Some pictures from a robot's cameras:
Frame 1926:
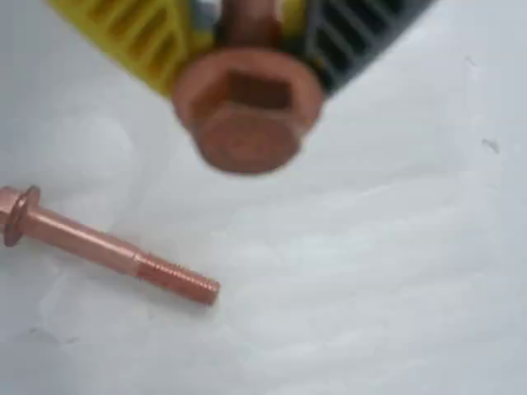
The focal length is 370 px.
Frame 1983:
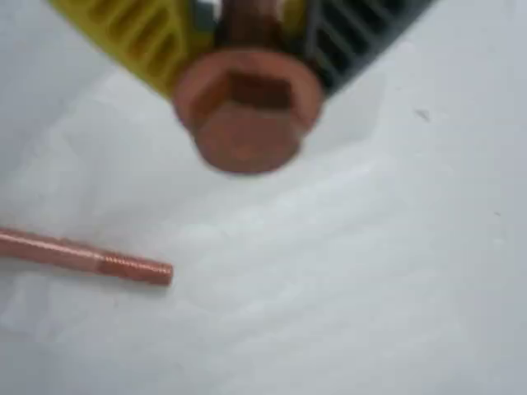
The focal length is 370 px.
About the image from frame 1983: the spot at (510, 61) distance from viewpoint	24.2 cm.
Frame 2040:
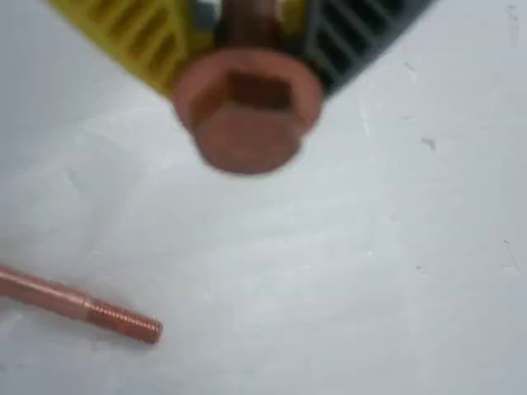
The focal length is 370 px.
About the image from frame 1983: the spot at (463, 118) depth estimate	25.1 cm.
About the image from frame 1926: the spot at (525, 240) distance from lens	23.4 cm.
